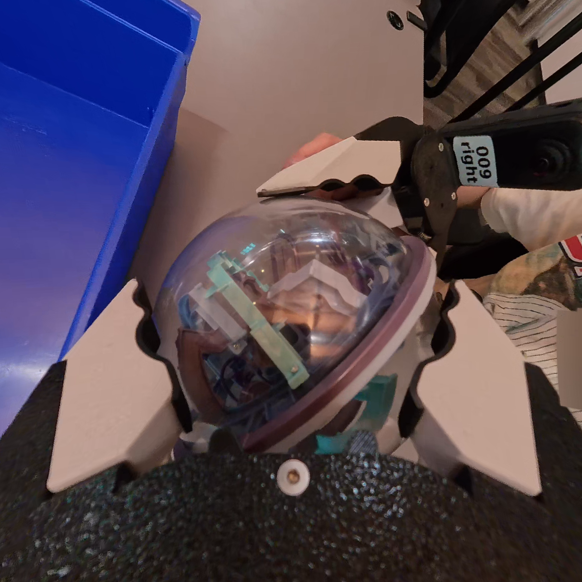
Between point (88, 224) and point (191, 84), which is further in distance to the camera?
point (191, 84)

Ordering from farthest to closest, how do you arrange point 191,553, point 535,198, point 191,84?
point 535,198, point 191,84, point 191,553

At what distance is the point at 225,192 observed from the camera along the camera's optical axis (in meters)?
0.259

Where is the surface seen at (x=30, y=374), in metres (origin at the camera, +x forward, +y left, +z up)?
(0.175, 0.169, -0.054)

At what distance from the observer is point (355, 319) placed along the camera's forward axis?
0.321 feet

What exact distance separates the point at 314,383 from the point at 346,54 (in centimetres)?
46.2

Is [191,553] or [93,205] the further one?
[93,205]

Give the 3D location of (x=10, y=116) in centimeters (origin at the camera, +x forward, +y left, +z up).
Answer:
(20.2, 20.7, 12.9)

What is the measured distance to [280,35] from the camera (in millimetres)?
332

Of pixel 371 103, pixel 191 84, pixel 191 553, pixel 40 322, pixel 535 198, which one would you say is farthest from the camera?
pixel 371 103

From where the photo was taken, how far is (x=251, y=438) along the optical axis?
0.292 ft

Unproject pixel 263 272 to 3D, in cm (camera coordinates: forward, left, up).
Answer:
(10.8, 1.1, 0.7)

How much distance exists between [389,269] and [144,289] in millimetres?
104

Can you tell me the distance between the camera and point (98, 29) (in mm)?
178

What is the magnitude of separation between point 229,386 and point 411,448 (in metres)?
0.269

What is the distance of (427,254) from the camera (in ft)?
0.363

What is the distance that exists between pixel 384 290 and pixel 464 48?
1.167m

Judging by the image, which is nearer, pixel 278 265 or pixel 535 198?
pixel 278 265

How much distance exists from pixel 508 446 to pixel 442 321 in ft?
0.145

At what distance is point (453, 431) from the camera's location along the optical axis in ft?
0.198

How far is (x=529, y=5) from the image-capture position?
262.0 cm

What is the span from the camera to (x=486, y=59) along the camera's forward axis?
224.0 cm

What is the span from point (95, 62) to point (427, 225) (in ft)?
0.882
